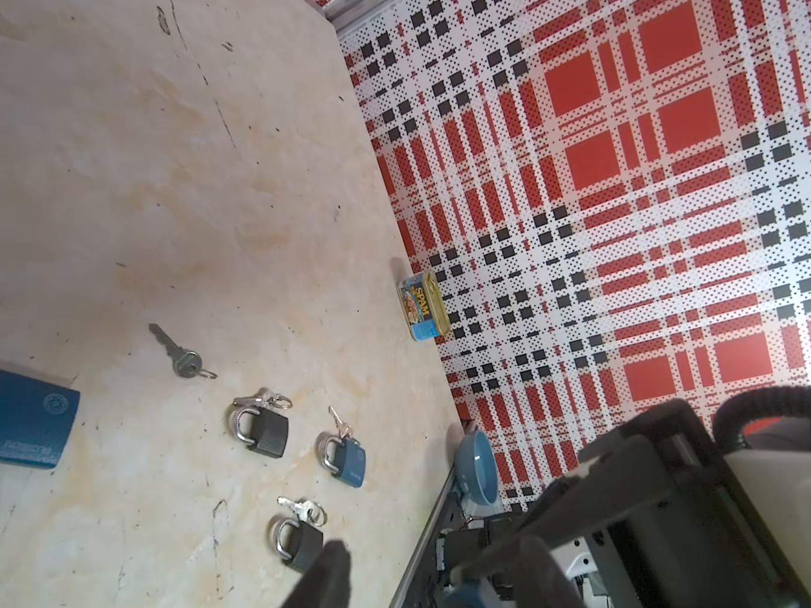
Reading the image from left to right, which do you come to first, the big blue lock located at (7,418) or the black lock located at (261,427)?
the big blue lock
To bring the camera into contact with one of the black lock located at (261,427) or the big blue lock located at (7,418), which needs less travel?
the big blue lock
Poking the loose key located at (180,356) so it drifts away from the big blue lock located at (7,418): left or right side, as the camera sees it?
left
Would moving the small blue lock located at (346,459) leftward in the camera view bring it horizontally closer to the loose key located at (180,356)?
yes
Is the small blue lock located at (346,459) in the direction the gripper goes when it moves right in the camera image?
no
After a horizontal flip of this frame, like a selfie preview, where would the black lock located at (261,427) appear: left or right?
right
